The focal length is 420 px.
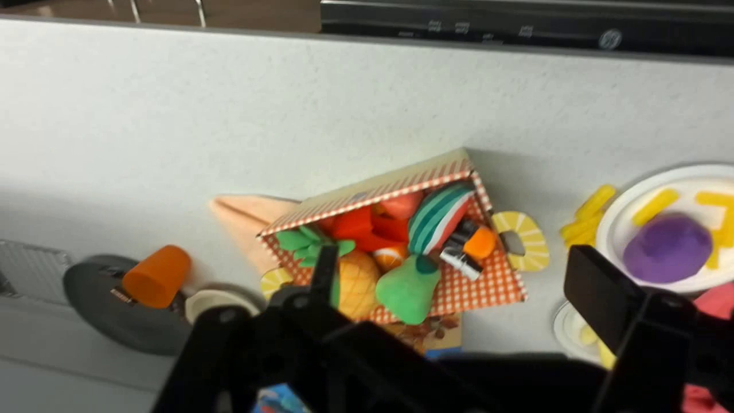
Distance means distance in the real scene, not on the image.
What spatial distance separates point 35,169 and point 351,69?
1.837 ft

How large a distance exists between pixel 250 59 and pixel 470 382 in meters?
0.472

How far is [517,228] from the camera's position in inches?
20.11

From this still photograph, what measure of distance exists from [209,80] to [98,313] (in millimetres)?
592

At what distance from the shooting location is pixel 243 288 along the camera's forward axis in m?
0.733

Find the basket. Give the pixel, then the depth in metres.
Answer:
(485, 287), 0.507 metres

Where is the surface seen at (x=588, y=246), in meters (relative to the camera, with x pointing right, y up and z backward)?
(0.079, -0.014, -0.151)

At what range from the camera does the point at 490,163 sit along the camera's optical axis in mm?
492

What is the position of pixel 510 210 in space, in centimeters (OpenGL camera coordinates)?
(17.6, -0.4, -52.4)

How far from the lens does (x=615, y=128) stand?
43.8 centimetres

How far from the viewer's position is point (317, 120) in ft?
1.665

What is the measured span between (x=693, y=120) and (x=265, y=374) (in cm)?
48.3

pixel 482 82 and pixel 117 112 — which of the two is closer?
pixel 482 82

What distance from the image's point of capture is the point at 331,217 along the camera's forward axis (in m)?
0.502

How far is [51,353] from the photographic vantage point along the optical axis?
0.882m

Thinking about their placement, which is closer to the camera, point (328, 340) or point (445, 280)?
point (328, 340)

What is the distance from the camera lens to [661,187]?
1.516 feet
